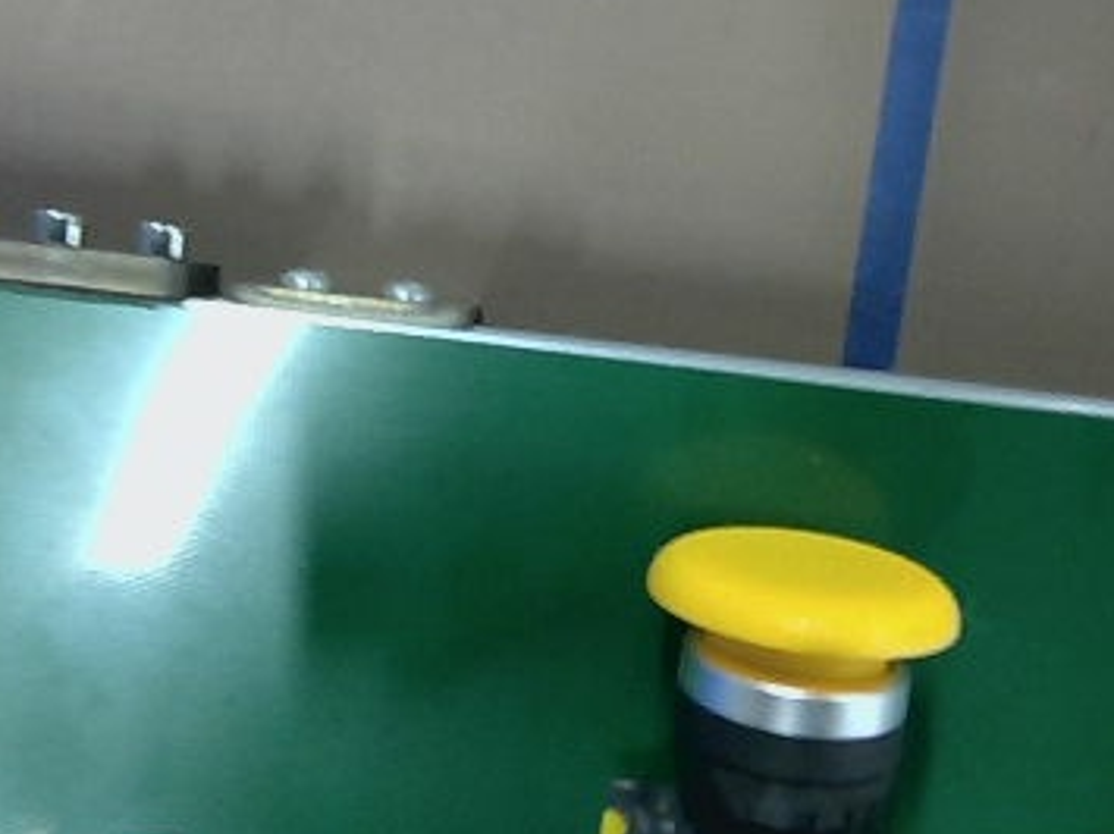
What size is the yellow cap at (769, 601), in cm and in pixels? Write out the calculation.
Physical size ≈ 4.5 cm
Endpoints: (651, 582), (957, 633)
Apparent size = sqrt((957 - 651)^2 + (633 - 582)^2) = 310 px
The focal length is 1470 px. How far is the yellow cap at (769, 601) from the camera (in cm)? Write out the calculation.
Depth = focal length * physical size / apparent size = 1470 * 4.5 / 310 = 21.3 cm
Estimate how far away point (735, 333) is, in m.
0.282
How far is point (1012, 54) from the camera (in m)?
0.277
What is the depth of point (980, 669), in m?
0.220
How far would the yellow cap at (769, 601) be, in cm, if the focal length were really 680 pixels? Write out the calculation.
Depth = focal length * physical size / apparent size = 680 * 4.5 / 310 = 9.9 cm
